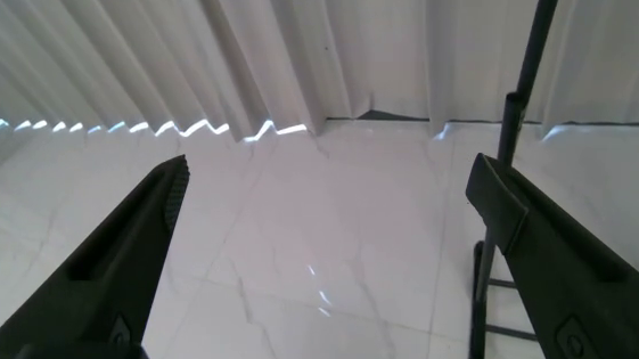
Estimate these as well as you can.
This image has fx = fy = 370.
In this picture, how far from the camera is point [267, 302]? Reply in plain English.
=> It's about 1.22 m away.
depth from camera for point [371, 70]
Reply in plain English.
=> Point [371, 70] sits about 1.52 m away.
Estimate the real-world distance between point [221, 78] and point [267, 302]. Reply in plain English.
=> It comes to 0.93 m.
Of point [289, 123] and point [8, 138], which lies nearer to the camera? Reply in plain English.
=> Should be point [289, 123].
Work out how far point [371, 70] is from point [137, 313]. Reply in plain English.
=> About 1.48 m, straight-line.
Please tell me whether point [137, 313] or point [221, 78] is farther from the camera. Reply in plain English.
=> Point [221, 78], it's more distant.
